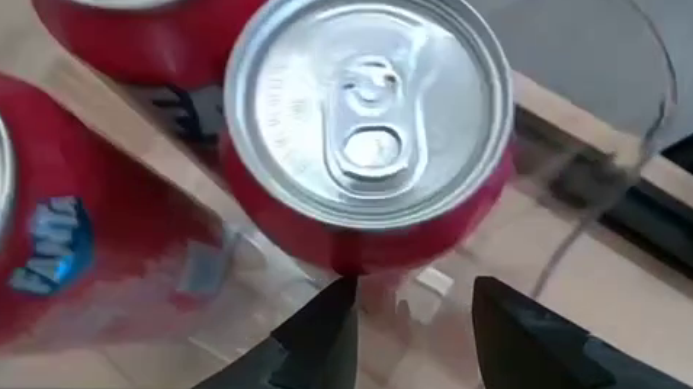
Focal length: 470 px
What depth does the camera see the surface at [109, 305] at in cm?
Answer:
11.5 centimeters
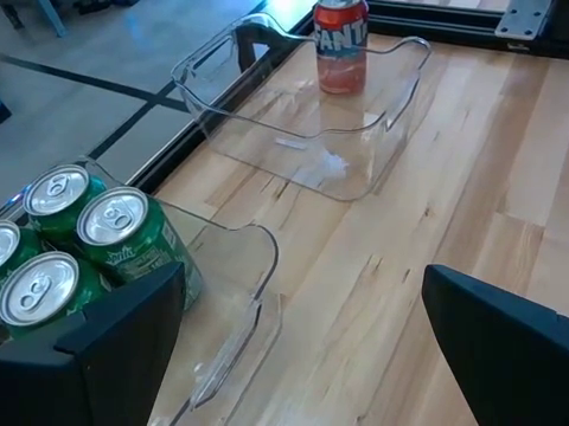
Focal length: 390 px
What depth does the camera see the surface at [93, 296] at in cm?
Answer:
25.1 centimeters
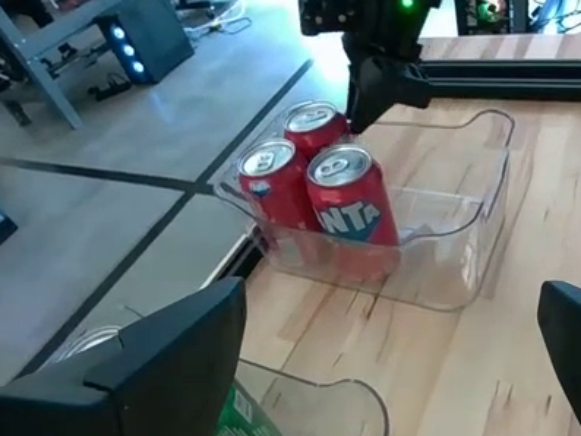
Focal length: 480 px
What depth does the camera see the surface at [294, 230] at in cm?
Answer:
42.5 centimeters
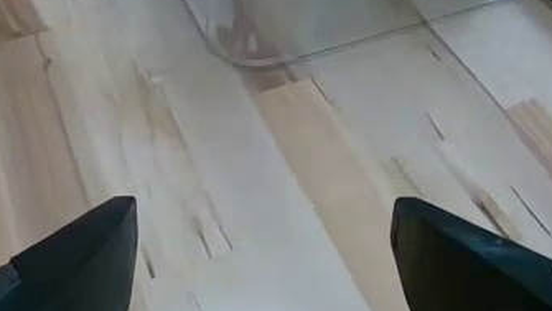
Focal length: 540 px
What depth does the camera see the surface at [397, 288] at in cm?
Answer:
24.7 centimeters
